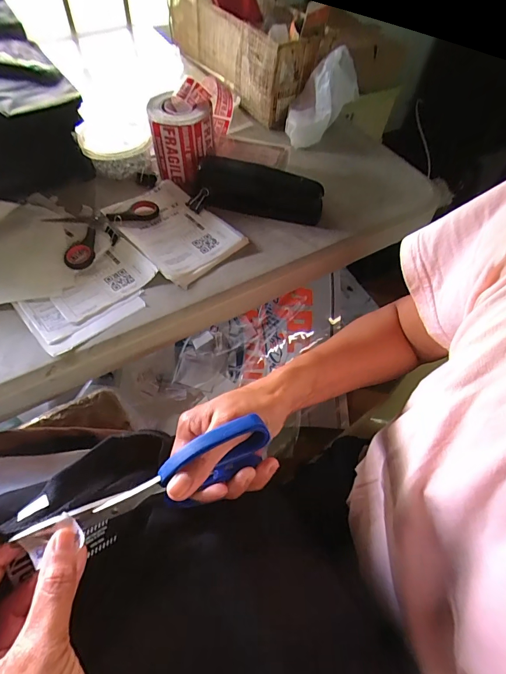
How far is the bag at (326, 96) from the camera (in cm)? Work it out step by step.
Opposite edges: (353, 63), (288, 137)
True span parallel to the image plane ≈ 14.4 cm
Apparent span = √((353 - 288)² + (137 - 63)²) = 98 px
Focal length ≈ 370 px
Distance from the camera = focal length × true span / apparent span = 370 × 14.4 / 98 = 54.4 cm
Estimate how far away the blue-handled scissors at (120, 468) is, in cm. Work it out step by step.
Opposite edges: (0, 525), (270, 438)
True span parallel to the image plane ≈ 18.7 cm
Apparent span = √((270 - 0)² + (525 - 438)²) = 284 px
Distance from the camera = focal length × true span / apparent span = 370 × 18.7 / 284 = 24.4 cm
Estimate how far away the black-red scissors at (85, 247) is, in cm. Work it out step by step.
Opposite edges: (47, 222), (153, 202)
True span parallel to the image plane ≈ 12.5 cm
Apparent span = √((153 - 47)² + (222 - 202)²) = 108 px
Distance from the camera = focal length × true span / apparent span = 370 × 12.5 / 108 = 42.8 cm
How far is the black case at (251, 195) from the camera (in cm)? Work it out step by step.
Opposite edges: (196, 177), (322, 204)
True span parallel to the image plane ≈ 15.7 cm
Apparent span = √((322 - 196)² + (204 - 177)²) = 129 px
Distance from the camera = focal length × true span / apparent span = 370 × 15.7 / 129 = 45.0 cm
